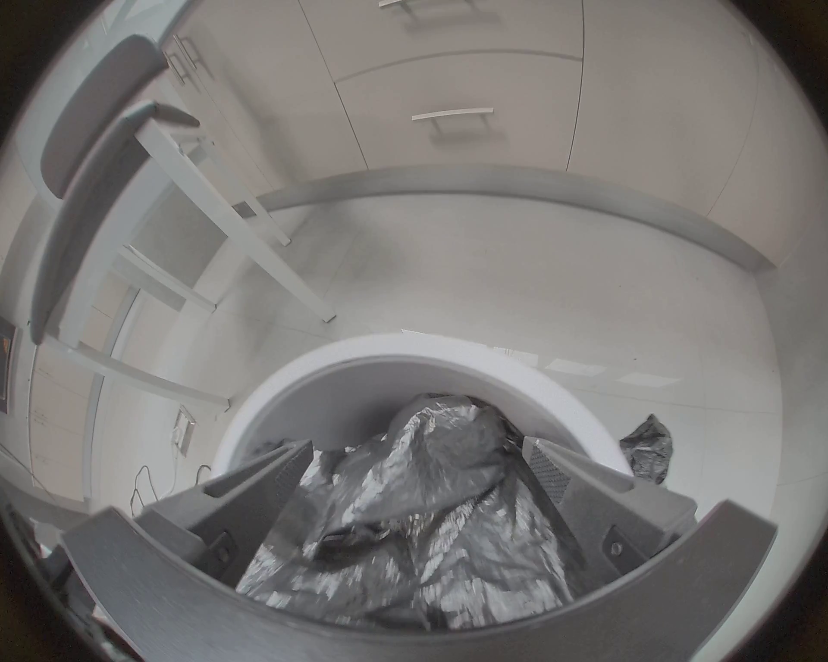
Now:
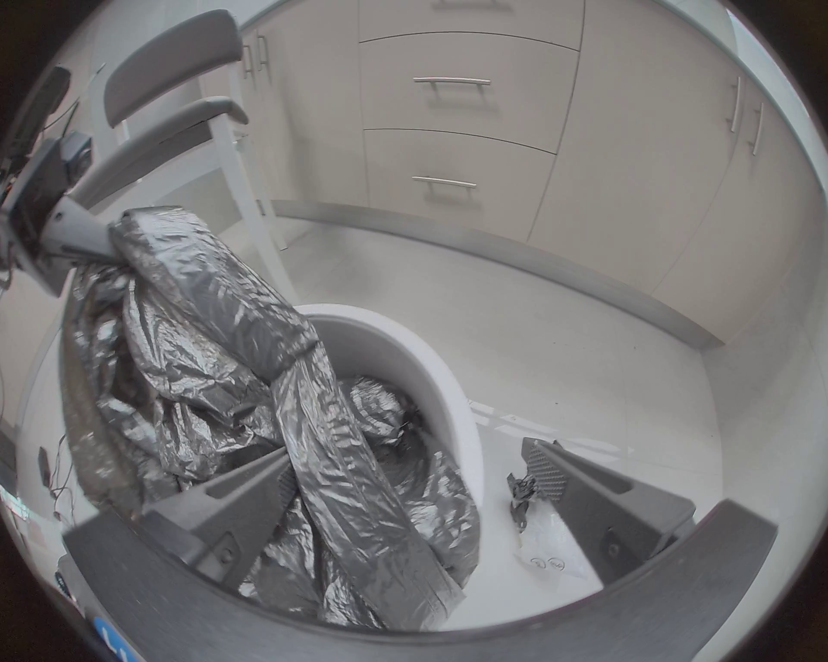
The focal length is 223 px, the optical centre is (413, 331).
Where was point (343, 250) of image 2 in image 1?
[352, 226]
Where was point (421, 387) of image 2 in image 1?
[545, 437]
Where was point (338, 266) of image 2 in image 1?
[352, 246]
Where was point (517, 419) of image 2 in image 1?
[598, 386]
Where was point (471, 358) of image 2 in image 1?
[535, 322]
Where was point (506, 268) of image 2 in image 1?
[544, 204]
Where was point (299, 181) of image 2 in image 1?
[281, 166]
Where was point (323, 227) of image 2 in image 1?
[322, 207]
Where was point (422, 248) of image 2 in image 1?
[441, 200]
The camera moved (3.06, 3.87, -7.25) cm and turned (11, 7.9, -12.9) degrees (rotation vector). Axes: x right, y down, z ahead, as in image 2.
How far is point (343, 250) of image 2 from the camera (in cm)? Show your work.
In image 1: (352, 226)
Lens distortion: too large to triangulate
Estimated depth ≈ 66.1 cm
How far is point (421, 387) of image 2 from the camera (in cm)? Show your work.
In image 1: (545, 437)
Lens distortion: too large to triangulate
Estimated depth ≈ 15.8 cm
